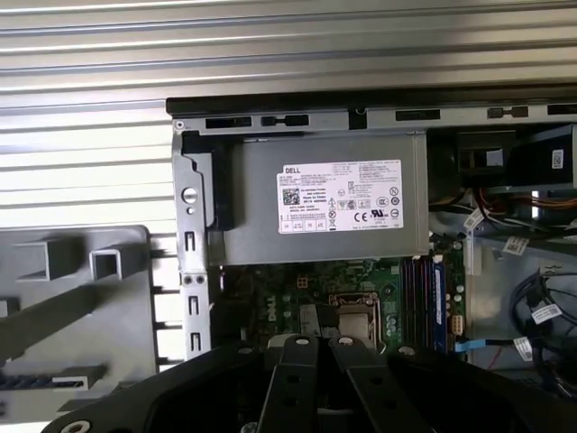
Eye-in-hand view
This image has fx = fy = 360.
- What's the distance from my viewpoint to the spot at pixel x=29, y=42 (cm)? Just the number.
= 36.7
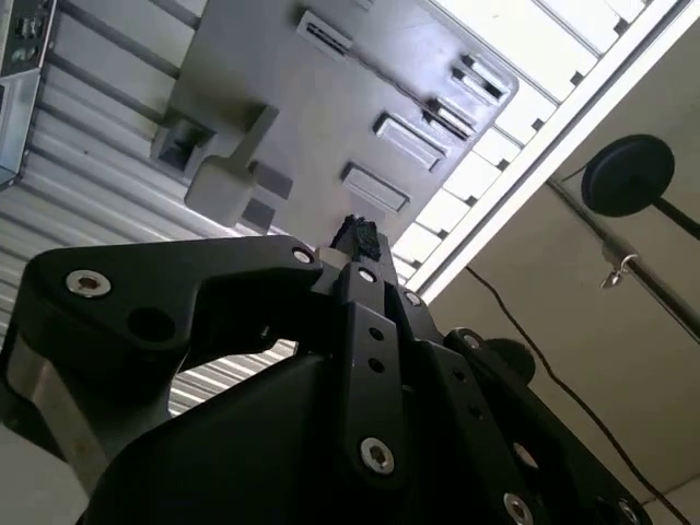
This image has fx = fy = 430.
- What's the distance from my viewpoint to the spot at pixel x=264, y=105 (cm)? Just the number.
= 32.7
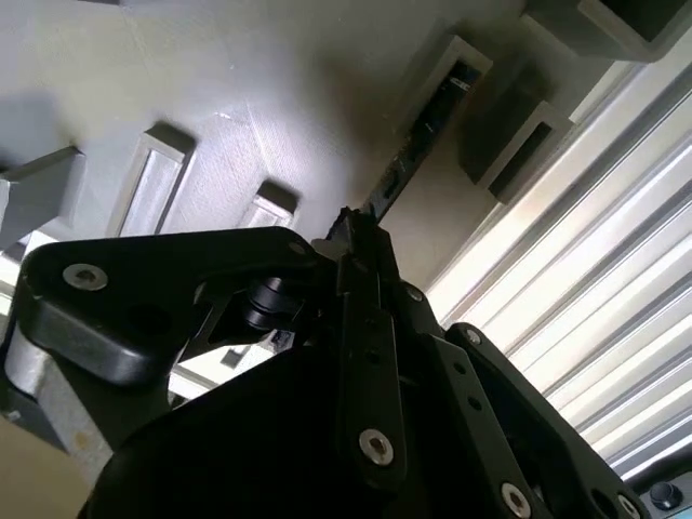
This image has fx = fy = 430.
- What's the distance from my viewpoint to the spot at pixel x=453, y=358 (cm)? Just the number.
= 9.2
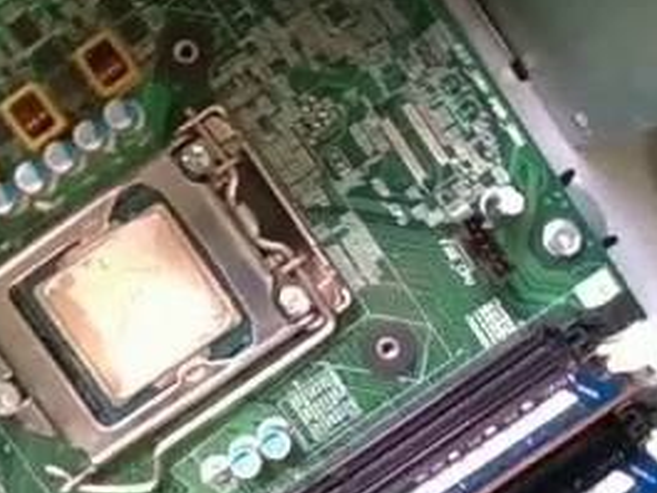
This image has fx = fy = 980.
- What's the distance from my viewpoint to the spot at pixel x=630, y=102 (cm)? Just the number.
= 18.1
